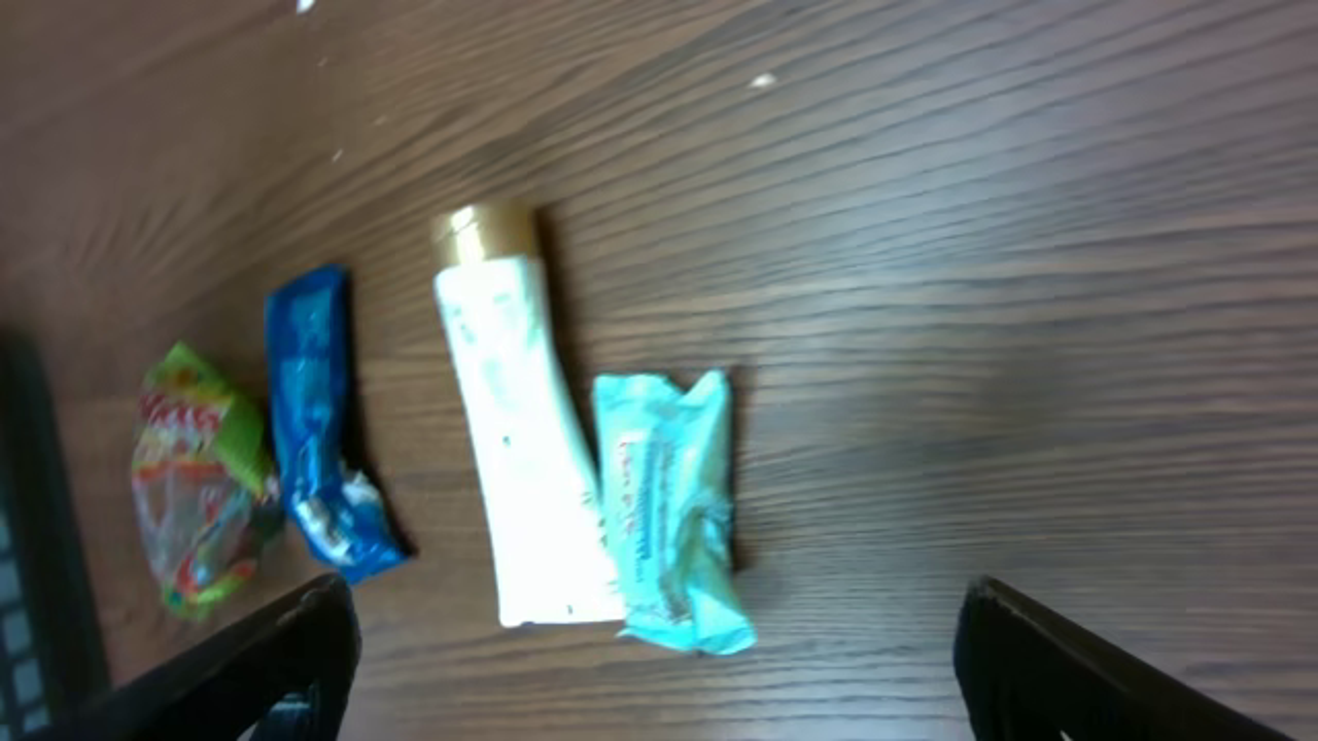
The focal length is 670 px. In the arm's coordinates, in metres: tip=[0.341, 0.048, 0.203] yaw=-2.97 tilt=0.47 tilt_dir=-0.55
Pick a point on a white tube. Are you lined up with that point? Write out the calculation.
White tube: at (557, 575)
Spot straight below the gripper: (829, 392)
Offset right in the image ≈ -0.128 m
Offset up in the image ≈ -0.100 m
Image right, in the arm's axes = (cos(yaw), sin(yaw)) = (cos(-2.97), sin(-2.97)) = (-0.985, -0.171)
Image up, in the arm's axes = (-sin(yaw), cos(yaw)) = (0.171, -0.985)
Move = offset right × image right + offset up × image up = -0.128 × (-0.985, -0.171) + (-0.100) × (0.171, -0.985) = (0.109, 0.120) m
Target = tip + move = (0.341, 0.048) + (0.109, 0.120) = (0.450, 0.168) m
Distance to move = √(0.109² + 0.120²) = 0.162 m
Lined up (within 0.02 m)? 0.162 ≥ 0.02, so no
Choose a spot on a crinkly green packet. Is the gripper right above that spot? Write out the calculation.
Crinkly green packet: at (666, 429)
Spot straight below the gripper: (829, 392)
Offset right in the image ≈ -0.066 m
Offset up in the image ≈ -0.017 m
Image right, in the arm's axes = (cos(yaw), sin(yaw)) = (cos(-2.97), sin(-2.97)) = (-0.985, -0.171)
Image up, in the arm's axes = (-sin(yaw), cos(yaw)) = (0.171, -0.985)
Move = offset right × image right + offset up × image up = -0.066 × (-0.985, -0.171) + (-0.017) × (0.171, -0.985) = (0.062, 0.028) m
Target = tip + move = (0.341, 0.048) + (0.062, 0.028) = (0.403, 0.076) m
Distance to move = √(0.062² + 0.028²) = 0.068 m
Lined up (within 0.02 m)? 0.068 ≥ 0.02, so no
